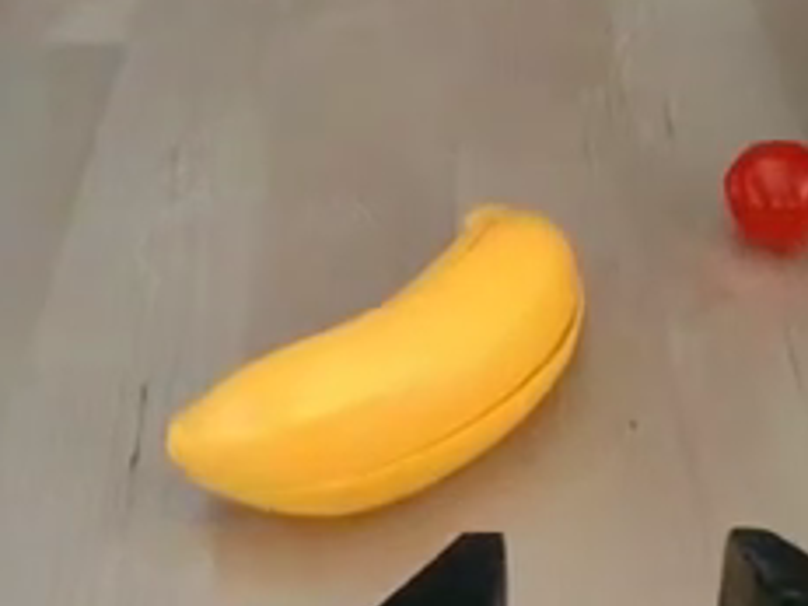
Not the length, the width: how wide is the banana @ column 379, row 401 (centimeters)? 3
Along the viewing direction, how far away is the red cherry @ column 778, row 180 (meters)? 0.26
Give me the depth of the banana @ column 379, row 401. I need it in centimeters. 20
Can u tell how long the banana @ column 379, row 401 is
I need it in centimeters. 8
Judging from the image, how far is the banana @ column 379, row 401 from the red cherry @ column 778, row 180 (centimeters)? 11
